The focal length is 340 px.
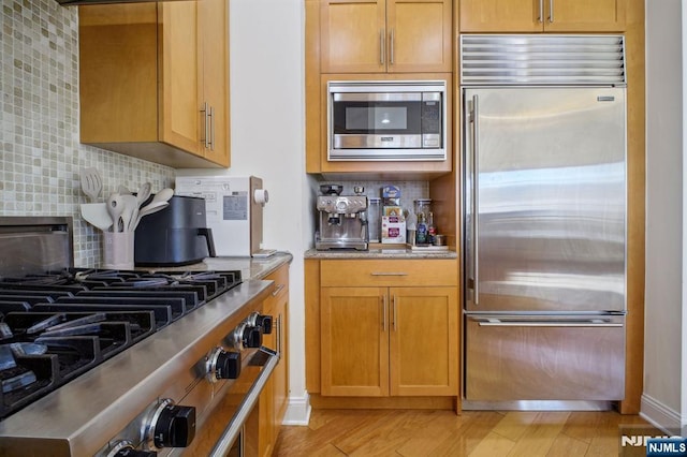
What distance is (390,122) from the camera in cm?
191

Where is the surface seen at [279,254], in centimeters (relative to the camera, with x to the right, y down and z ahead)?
(-32, 13, 173)

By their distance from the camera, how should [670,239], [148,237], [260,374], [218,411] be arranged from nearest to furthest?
[218,411], [260,374], [148,237], [670,239]

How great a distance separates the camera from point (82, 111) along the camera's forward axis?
1.16m

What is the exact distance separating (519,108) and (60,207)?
205 cm

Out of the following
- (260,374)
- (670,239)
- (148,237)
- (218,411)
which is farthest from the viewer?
(670,239)

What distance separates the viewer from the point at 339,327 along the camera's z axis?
184 cm

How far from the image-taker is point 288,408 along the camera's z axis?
5.90 ft

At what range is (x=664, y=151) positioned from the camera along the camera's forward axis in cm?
175

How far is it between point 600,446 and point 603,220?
1.11 metres

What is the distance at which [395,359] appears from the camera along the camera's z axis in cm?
184

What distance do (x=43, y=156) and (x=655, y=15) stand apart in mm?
2793

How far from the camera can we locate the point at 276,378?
148 cm

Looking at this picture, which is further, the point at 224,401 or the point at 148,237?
the point at 148,237

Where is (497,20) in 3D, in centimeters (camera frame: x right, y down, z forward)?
(84, -113, 186)

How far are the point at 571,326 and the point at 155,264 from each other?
2.04m

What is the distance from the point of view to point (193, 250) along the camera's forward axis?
4.75 feet

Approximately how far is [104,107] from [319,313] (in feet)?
4.27

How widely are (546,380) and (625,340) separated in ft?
1.55

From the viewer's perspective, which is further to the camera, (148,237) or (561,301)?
(561,301)

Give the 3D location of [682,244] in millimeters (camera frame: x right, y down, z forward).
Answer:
(1640, 75, 1659)

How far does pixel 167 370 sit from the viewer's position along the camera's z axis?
17.9 inches
